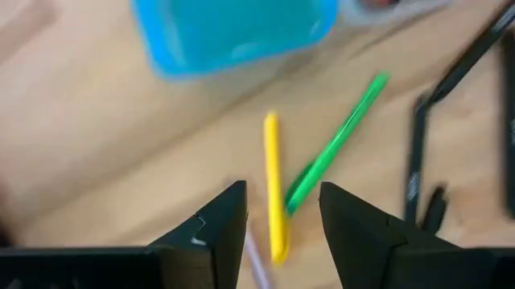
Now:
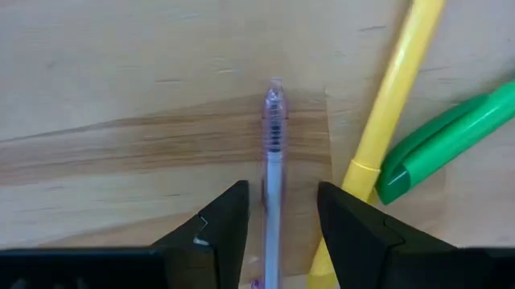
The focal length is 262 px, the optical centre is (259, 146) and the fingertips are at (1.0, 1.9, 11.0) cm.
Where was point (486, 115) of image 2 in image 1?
[314, 169]
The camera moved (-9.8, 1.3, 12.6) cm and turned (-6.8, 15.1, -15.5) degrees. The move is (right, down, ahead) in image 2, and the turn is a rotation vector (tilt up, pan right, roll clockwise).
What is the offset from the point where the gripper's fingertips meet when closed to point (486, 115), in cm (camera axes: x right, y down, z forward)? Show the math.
Match in image 1: (314, 169)
Lens distortion: small
Corrected for the turn = (314, 169) rotated by (6.8, -15.1, 15.5) degrees = (241, 142)
Shift in x = 241 − 486 = -245 px
Pixels from centre = 241 − 259 = -18 px
Depth = (focal length × move right − pixels from centre × move ahead) ÷ shift = (262 × (-9.8) − (-18) × 12.6) ÷ (-245) = (-2567.6 − (-226.8)) ÷ (-245) = -2340.8 ÷ (-245) = 9.6 cm
Right of the camera = (x − centre x) × depth ÷ focal length = (486 − 259) × 9.6 ÷ 262 = 8.3 cm
Down from the camera = (y − centre y) × depth ÷ focal length = (115 − 146) × 9.6 ÷ 262 = -1.1 cm
From the fingertips = (right, down, depth) − fingertips = (8.3, -1.1, 9.6) − (1.0, 1.9, 11.0) = (7.3, -3.0, -1.4) cm
Is that point where the fingertips would close? no
